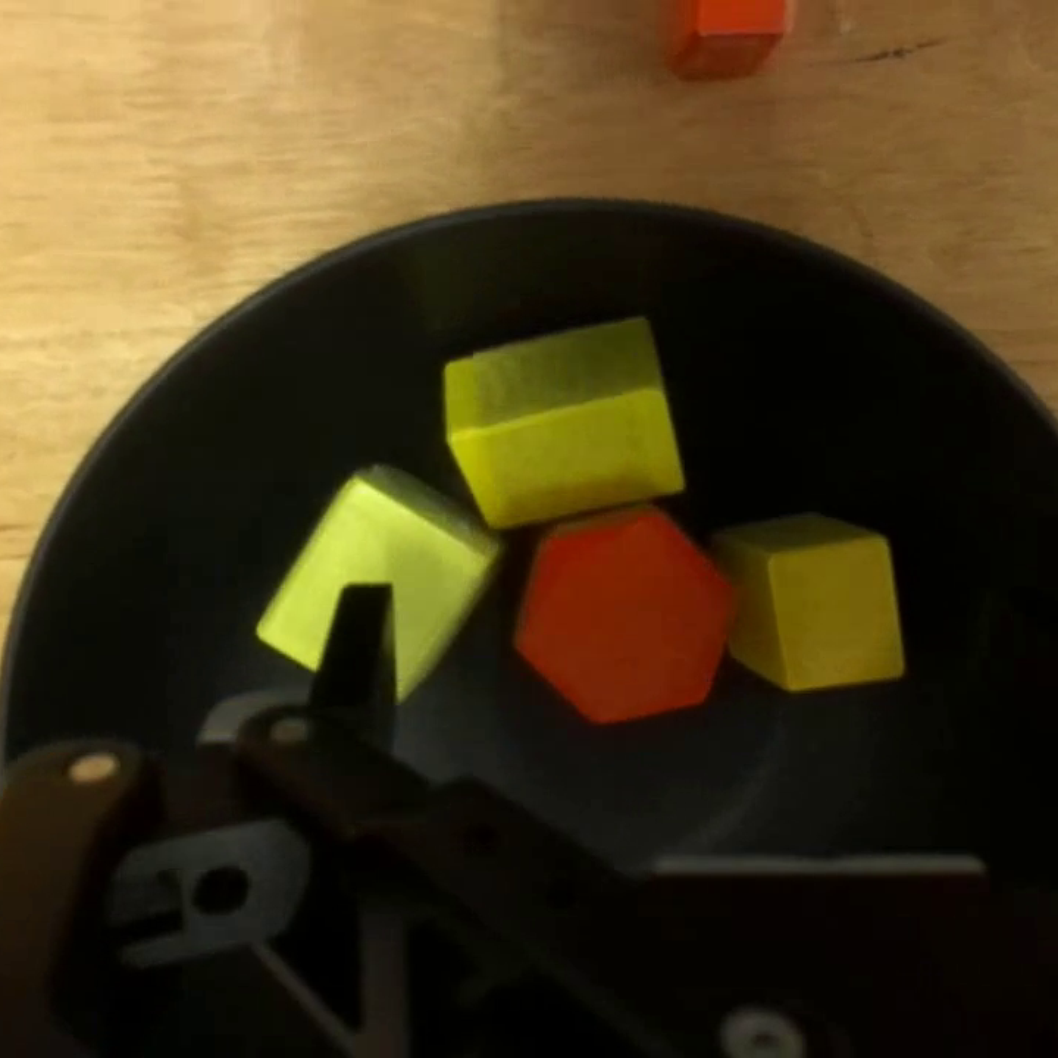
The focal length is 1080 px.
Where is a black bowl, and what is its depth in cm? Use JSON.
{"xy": [853, 413], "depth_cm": 18.3}
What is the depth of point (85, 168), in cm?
20.7
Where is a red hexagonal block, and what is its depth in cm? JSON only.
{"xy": [623, 622], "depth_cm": 18.3}
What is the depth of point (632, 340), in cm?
18.0
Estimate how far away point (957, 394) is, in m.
0.165
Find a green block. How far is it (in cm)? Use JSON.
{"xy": [396, 538], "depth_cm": 18.3}
